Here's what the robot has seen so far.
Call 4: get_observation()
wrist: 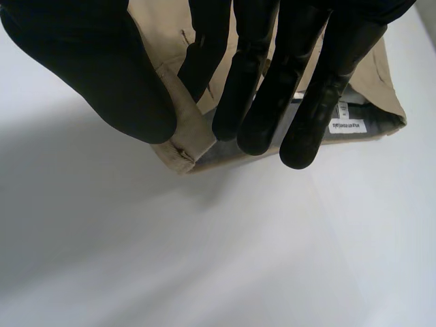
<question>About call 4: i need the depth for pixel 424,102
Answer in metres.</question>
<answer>0.506 meters from the camera.</answer>
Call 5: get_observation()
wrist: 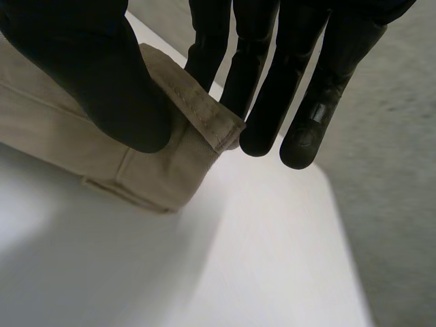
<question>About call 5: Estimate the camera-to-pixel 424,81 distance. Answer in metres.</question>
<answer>0.572 meters from the camera.</answer>
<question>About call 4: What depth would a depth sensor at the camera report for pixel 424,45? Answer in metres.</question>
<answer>The depth is 0.552 meters.</answer>
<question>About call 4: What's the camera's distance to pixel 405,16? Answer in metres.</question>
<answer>It's about 0.540 meters away.</answer>
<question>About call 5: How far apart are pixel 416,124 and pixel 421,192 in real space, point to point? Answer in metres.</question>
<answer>About 0.182 meters.</answer>
